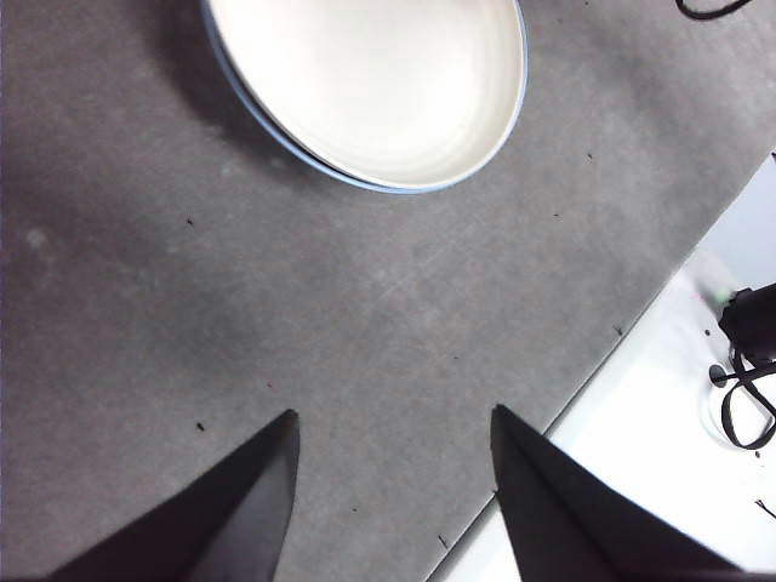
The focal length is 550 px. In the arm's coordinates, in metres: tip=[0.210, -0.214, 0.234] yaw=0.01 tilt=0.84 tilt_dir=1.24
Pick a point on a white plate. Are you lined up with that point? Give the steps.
White plate: pixel (364, 86)
Spot straight below the gripper: (269, 492)
Error right in the image: about 0.034 m
Error up in the image: about 0.255 m
Image right, in the arm's axes = (cos(yaw), sin(yaw)) = (cos(0.01), sin(0.01)) = (1.000, 0.010)
Image up, in the arm's axes = (-sin(yaw), cos(yaw)) = (-0.010, 1.000)
Move = error right * image right + error up * image up = 0.034 * (1.000, 0.010) + 0.255 * (-0.010, 1.000) = (0.031, 0.255) m
Target = tip + move = (0.210, -0.214) + (0.031, 0.255) = (0.241, 0.041) m
Distance to move = sqrt(0.031^2 + 0.255^2) = 0.257 m
Lined up (within 0.02 m)? 0.257 >= 0.02, so no
